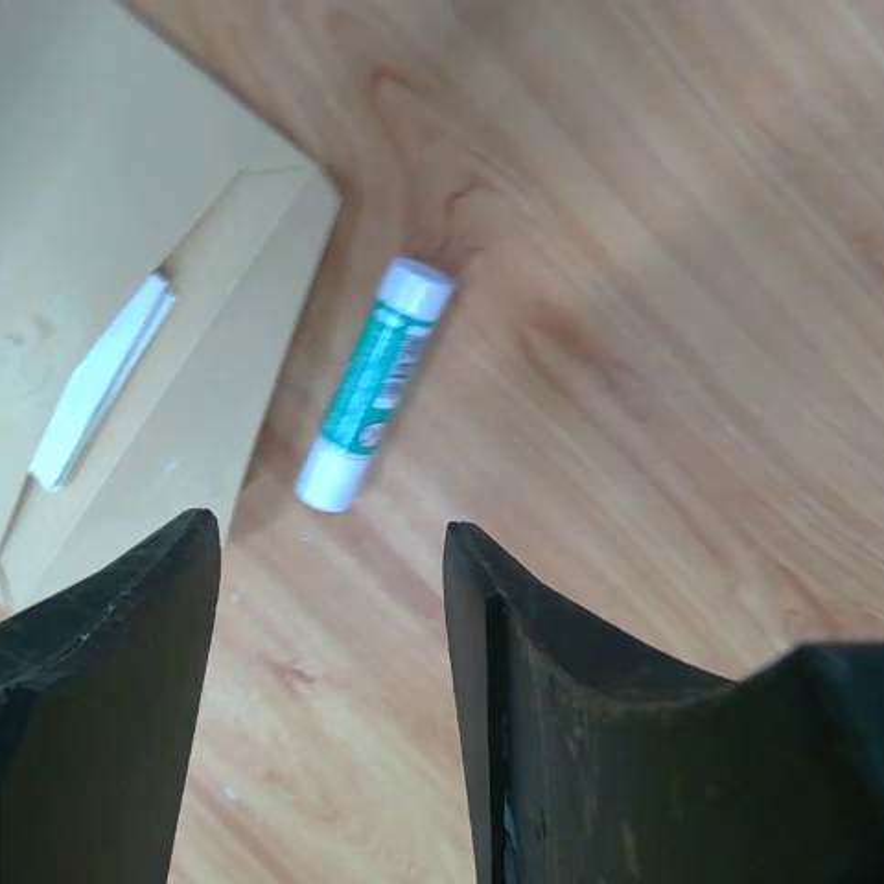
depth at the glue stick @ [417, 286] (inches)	8.8
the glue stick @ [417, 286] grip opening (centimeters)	1.9
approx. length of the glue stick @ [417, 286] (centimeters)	8.5
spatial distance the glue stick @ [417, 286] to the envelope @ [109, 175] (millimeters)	109
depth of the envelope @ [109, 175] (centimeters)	25.3
